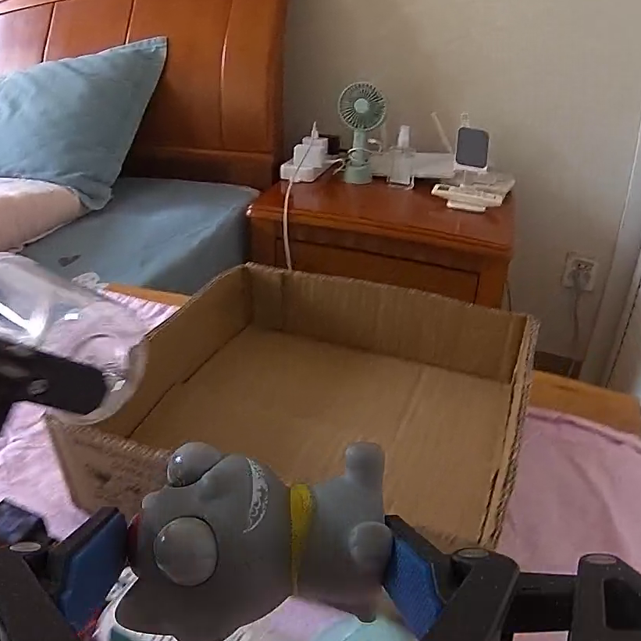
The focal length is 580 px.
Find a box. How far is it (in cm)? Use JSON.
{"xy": [277, 368], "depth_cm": 46.6}
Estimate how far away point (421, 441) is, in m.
0.385
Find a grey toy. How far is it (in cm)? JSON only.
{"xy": [229, 540], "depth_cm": 12.2}
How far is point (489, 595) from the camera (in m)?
0.078
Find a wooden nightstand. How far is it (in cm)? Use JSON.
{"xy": [386, 233], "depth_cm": 94.6}
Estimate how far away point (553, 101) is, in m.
1.028
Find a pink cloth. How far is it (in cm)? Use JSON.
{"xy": [585, 491], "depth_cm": 35.3}
